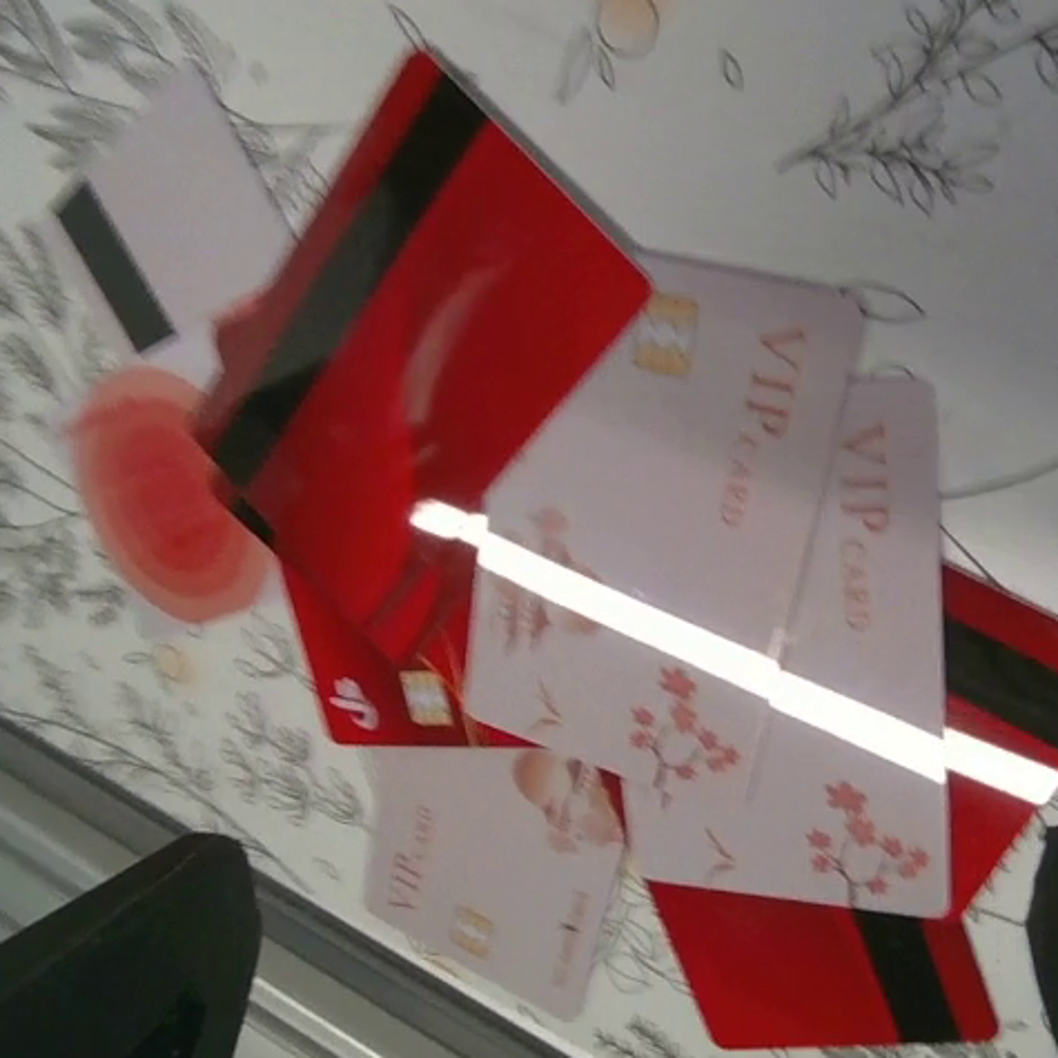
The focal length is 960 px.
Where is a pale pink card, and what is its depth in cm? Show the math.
Position in the image: (658, 491)
Endpoints: (498, 482), (803, 559)
Size in pixels = √((803 - 498)² + (559 - 482)²) = 315 px
True size ≈ 5.2 cm
Depth = focal length × true size / size in pixels = 960 × 5.2 / 315 = 15.8 cm
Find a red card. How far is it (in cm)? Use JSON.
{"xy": [900, 992], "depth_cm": 16.3}
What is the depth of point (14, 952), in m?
0.068
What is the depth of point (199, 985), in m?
0.086
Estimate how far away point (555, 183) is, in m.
0.142
